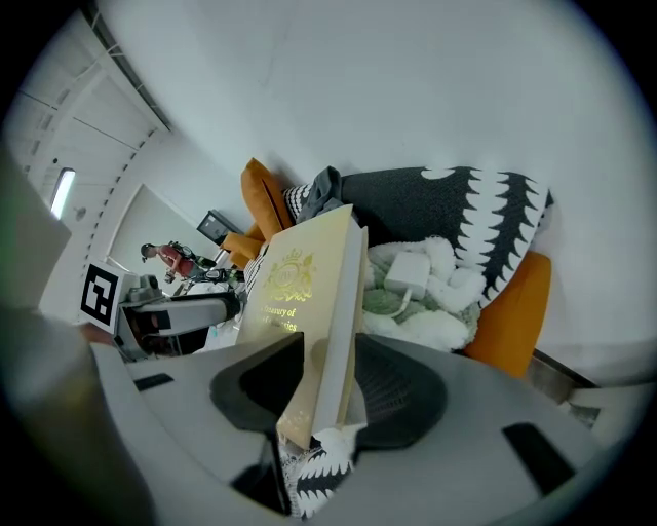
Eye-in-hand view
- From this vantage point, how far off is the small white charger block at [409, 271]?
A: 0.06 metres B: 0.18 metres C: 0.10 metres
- B
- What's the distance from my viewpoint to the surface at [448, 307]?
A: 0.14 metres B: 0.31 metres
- A
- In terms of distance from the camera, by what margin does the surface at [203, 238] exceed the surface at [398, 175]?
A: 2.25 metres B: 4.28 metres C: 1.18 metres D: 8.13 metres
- A
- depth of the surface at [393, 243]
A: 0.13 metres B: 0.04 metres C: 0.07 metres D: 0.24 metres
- D
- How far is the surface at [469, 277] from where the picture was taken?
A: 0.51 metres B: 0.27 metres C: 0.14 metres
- C
